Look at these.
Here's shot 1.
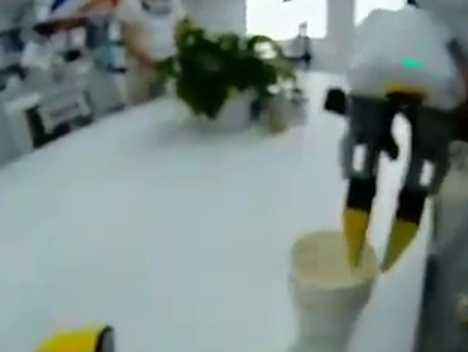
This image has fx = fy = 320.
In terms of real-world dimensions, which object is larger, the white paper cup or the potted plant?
potted plant
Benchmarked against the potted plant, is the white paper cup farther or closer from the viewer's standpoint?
closer
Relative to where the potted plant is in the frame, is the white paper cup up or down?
down
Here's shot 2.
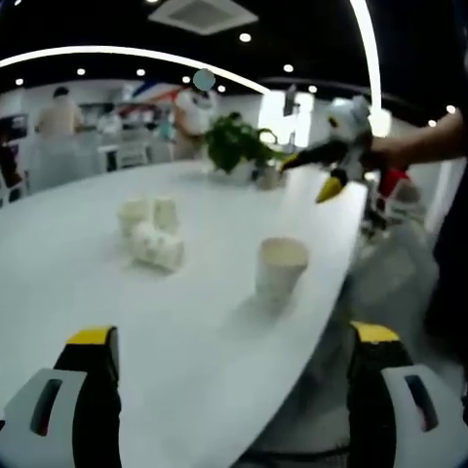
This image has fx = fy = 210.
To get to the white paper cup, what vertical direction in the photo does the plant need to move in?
down
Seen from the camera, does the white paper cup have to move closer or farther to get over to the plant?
farther
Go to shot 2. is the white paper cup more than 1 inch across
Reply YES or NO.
YES
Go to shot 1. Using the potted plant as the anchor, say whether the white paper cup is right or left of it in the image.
right
